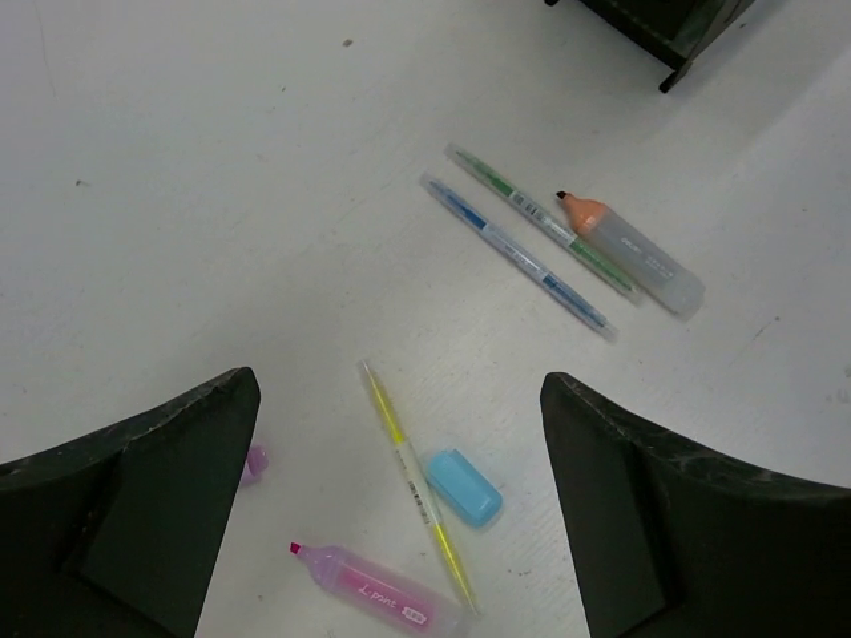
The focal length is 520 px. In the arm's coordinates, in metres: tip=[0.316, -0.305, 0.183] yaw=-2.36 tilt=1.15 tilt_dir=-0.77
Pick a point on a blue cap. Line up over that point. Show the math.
Blue cap: at (459, 484)
Where the gripper would land: (419, 425)
Gap right in the picture ≈ 0.023 m
Gap up in the picture ≈ -0.032 m
Picture right, in the arm's axes = (cos(yaw), sin(yaw)) = (cos(-2.36), sin(-2.36)) = (-0.710, -0.704)
Picture up, in the arm's axes = (-sin(yaw), cos(yaw)) = (0.704, -0.710)
Move = gap right × picture right + gap up × picture up = 0.023 × (-0.710, -0.704) + (-0.032) × (0.704, -0.710) = (-0.039, 0.007) m
Target = tip + move = (0.316, -0.305) + (-0.039, 0.007) = (0.277, -0.298) m
Length of the move = √((-0.039)² + 0.007²) = 0.040 m
Lined up before the move (within 0.02 m)? 0.040 ≥ 0.02, so no
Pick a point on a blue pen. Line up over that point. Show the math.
Blue pen: at (492, 233)
Where the gripper would land: (419, 425)
Gap right in the picture ≈ 0.044 m
Gap up in the picture ≈ 0.114 m
Picture right, in the arm's axes = (cos(yaw), sin(yaw)) = (cos(-2.36), sin(-2.36)) = (-0.710, -0.704)
Picture up, in the arm's axes = (-sin(yaw), cos(yaw)) = (0.704, -0.710)
Move = gap right × picture right + gap up × picture up = 0.044 × (-0.710, -0.704) + 0.114 × (0.704, -0.710) = (0.049, -0.112) m
Target = tip + move = (0.316, -0.305) + (0.049, -0.112) = (0.365, -0.417) m
Length of the move = √(0.049² + (-0.112)²) = 0.122 m
Lined up before the move (within 0.02 m)? 0.122 ≥ 0.02, so no
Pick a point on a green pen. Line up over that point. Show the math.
Green pen: at (515, 198)
Where the gripper would land: (419, 425)
Gap right in the picture ≈ 0.060 m
Gap up in the picture ≈ 0.138 m
Picture right, in the arm's axes = (cos(yaw), sin(yaw)) = (cos(-2.36), sin(-2.36)) = (-0.710, -0.704)
Picture up, in the arm's axes = (-sin(yaw), cos(yaw)) = (0.704, -0.710)
Move = gap right × picture right + gap up × picture up = 0.060 × (-0.710, -0.704) + 0.138 × (0.704, -0.710) = (0.055, -0.140) m
Target = tip + move = (0.316, -0.305) + (0.055, -0.140) = (0.371, -0.445) m
Length of the move = √(0.055² + (-0.140)²) = 0.150 m
Lined up before the move (within 0.02 m)? 0.150 ≥ 0.02, so no
